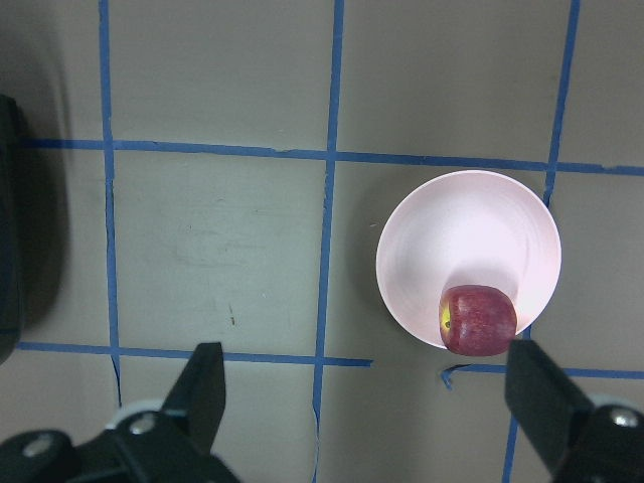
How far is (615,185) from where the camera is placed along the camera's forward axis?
1.674 ft

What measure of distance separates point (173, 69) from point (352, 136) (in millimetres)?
197

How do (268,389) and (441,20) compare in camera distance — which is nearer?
(441,20)

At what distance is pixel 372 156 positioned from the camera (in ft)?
1.65

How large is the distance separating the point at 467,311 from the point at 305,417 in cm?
23.7

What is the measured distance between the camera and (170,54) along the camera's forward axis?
482mm

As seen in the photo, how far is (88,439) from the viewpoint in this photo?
567 mm

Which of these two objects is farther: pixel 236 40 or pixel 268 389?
pixel 268 389

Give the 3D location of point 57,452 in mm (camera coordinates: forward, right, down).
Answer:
(90, -53, 41)

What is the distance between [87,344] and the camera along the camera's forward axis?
542mm

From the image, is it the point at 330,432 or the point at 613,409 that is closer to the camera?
the point at 613,409

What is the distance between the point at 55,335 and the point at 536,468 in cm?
59.4

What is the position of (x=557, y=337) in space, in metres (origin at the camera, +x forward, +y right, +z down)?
(0.544, 0.263, 0.113)

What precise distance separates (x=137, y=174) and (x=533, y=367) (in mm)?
472

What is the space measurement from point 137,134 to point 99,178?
6.4cm

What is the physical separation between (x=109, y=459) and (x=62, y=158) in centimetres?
49.0

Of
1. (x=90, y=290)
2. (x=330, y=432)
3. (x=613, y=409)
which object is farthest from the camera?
(x=330, y=432)

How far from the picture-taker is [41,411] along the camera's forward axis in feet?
1.83

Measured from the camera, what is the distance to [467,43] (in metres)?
0.48

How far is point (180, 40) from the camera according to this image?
0.48 m

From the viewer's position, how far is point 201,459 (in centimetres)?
8.8

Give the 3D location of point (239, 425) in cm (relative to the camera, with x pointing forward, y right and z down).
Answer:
(56.3, -10.8, 22.2)

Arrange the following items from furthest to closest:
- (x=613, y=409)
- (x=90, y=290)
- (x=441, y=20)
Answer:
(x=90, y=290)
(x=441, y=20)
(x=613, y=409)
